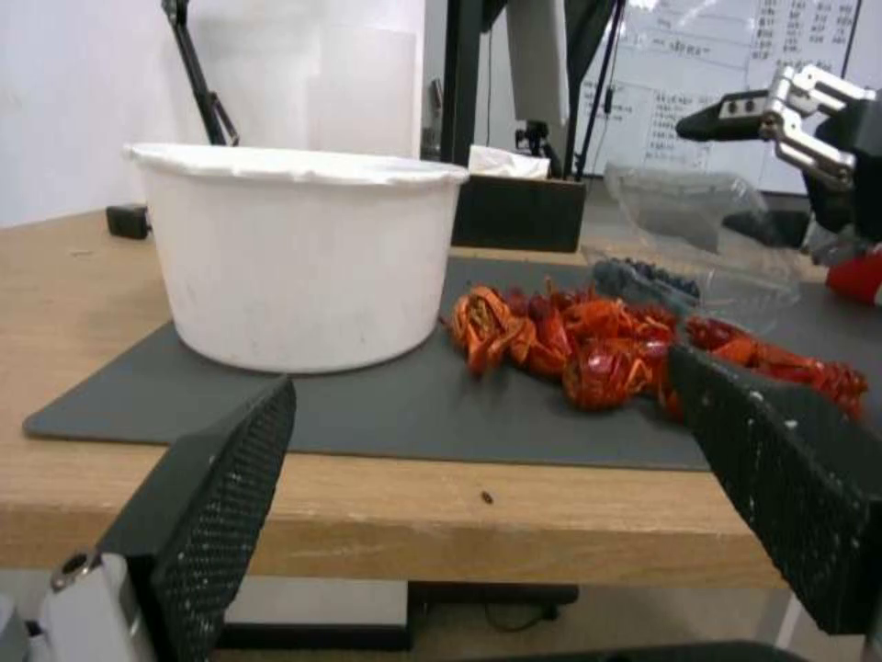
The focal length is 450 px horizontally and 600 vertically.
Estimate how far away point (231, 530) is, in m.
0.087
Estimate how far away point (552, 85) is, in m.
1.256
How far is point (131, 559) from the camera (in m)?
0.067
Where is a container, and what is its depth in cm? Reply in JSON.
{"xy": [304, 258], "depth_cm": 24.0}
